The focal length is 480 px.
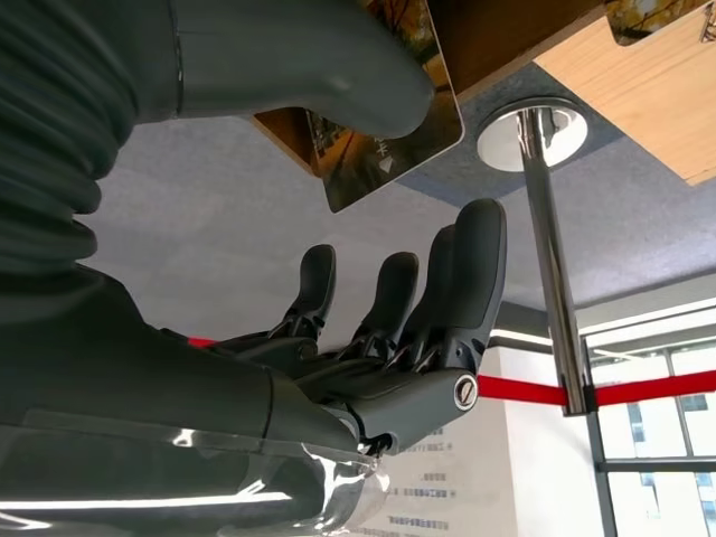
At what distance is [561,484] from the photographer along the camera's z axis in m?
2.30

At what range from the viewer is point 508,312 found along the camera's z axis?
2.48 meters

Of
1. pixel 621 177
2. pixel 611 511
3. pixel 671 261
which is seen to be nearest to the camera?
pixel 621 177

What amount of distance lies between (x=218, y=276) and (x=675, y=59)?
7.220 ft

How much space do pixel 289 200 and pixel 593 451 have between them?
2.17m

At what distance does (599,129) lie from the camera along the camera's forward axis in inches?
48.86

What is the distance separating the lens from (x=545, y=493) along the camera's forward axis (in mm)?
2212

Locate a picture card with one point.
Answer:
(391, 157)

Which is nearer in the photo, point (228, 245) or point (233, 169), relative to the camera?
point (233, 169)

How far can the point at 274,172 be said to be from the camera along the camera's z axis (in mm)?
1537

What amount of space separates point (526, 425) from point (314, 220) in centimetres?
145.9

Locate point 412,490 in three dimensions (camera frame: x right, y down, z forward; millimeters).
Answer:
(292, 1180, 2519)

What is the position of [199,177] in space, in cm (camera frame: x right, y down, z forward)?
(-49.7, -28.9, 157.7)

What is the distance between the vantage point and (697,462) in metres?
2.19

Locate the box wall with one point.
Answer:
(498,34)

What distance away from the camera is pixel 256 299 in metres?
2.55

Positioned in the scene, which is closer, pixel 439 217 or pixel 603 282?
pixel 439 217

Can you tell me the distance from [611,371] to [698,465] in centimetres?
72.3

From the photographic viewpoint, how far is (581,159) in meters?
1.37
